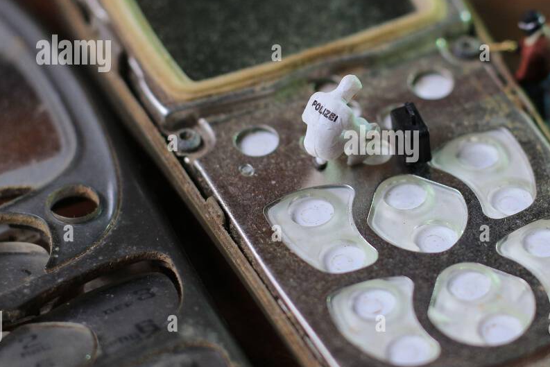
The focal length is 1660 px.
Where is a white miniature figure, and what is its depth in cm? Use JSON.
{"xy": [333, 122], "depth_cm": 22.6}
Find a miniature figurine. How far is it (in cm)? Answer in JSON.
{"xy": [539, 61], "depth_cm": 24.6}
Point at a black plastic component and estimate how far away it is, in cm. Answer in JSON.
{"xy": [415, 124], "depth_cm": 22.9}
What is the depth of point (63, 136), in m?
0.25
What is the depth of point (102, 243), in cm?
22.9
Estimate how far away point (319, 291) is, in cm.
21.8
